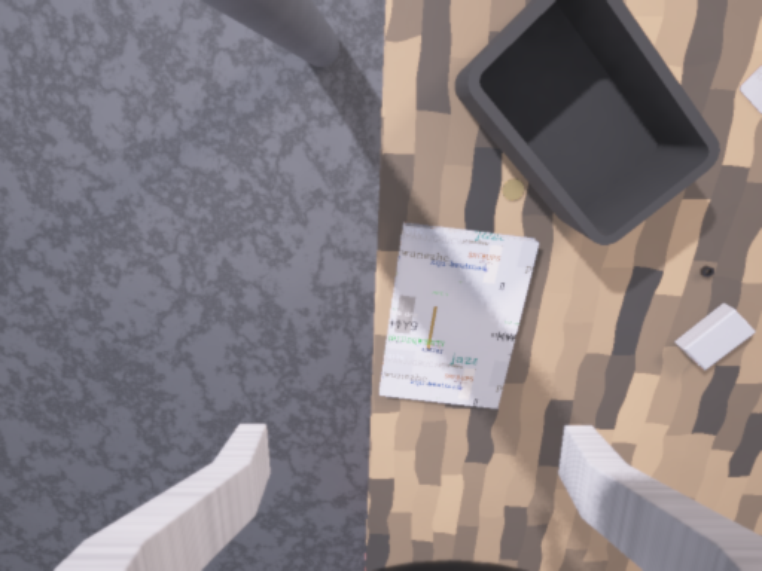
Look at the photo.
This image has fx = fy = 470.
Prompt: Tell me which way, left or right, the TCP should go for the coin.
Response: right

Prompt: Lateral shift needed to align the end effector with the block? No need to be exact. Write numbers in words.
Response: right three hundred four millimetres

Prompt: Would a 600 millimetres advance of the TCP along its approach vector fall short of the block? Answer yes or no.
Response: no

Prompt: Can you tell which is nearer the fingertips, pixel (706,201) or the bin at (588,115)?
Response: the bin

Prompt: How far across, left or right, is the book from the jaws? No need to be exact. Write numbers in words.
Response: right fifty-seven millimetres

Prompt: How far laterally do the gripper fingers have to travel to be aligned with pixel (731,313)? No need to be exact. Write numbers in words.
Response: right three hundred thirteen millimetres

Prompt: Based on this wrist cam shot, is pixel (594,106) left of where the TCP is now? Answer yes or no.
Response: no

